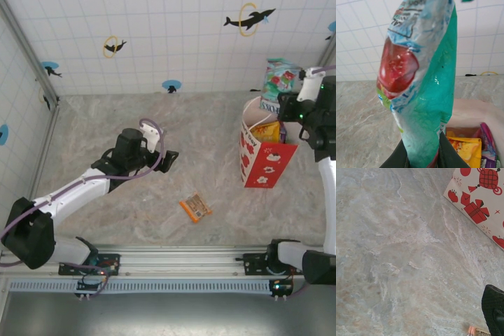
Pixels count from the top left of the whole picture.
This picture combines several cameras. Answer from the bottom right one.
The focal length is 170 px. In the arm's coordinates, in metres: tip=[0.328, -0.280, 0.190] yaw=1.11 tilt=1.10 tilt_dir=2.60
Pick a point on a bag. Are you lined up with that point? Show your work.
Bag: pixel (503, 186)
Spot straight below the gripper: (384, 329)
Gap right in the image: about 0.177 m
Gap up in the image: about 0.194 m
Image right, in the arm's axes = (cos(yaw), sin(yaw)) = (cos(1.11), sin(1.11)) = (0.445, 0.896)
Image up, in the arm's axes = (-sin(yaw), cos(yaw)) = (-0.896, 0.445)
Move = gap right * image right + gap up * image up = 0.177 * (0.445, 0.896) + 0.194 * (-0.896, 0.445) = (-0.095, 0.245) m
Goal = tip + move = (0.328, -0.280) + (-0.095, 0.245) = (0.233, -0.035) m
Distance to move = sqrt((-0.095)^2 + 0.245^2) = 0.263 m
Lined up (within 0.02 m)? 0.263 >= 0.02, so no
